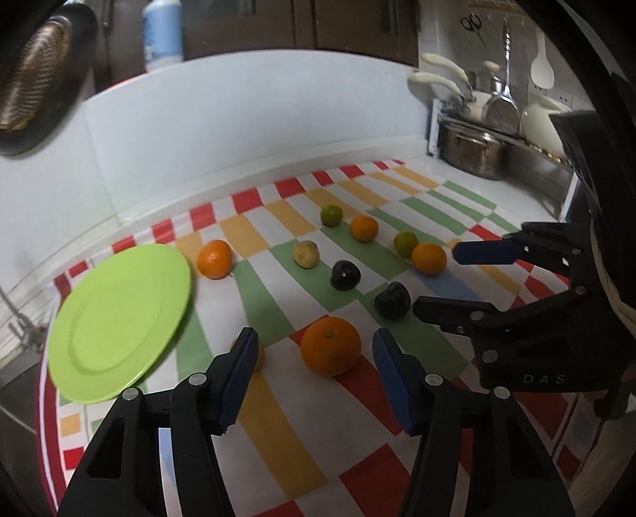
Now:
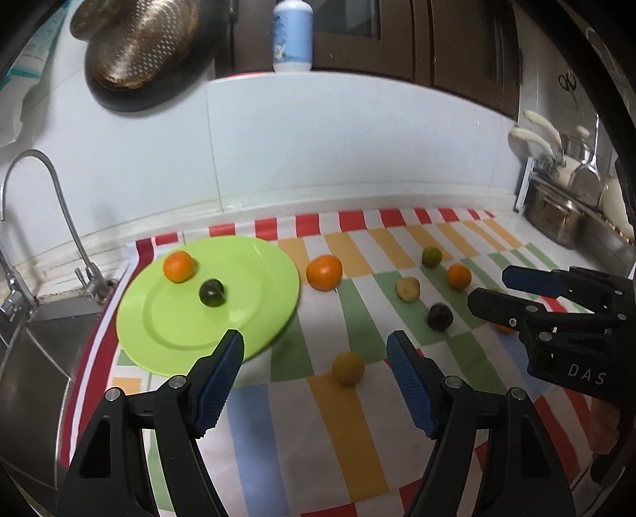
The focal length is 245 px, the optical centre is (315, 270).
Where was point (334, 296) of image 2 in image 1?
[230, 281]
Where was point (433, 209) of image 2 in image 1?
[333, 169]
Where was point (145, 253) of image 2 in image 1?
[63, 288]
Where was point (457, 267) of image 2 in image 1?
[360, 218]
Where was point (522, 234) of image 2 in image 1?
[439, 174]
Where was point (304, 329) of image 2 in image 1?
[203, 324]
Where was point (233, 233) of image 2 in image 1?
[133, 244]
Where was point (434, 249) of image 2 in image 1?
[332, 207]
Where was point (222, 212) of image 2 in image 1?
[120, 227]
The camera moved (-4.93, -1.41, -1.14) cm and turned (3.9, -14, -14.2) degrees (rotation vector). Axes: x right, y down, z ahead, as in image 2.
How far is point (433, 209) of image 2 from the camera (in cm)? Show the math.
In image 1: (333, 169)
Lens distortion: too large to triangulate
Estimated depth ≈ 42.3 cm
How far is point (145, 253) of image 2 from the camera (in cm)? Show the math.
In image 1: (63, 288)
Lens distortion: too large to triangulate
Estimated depth ≈ 32.8 cm
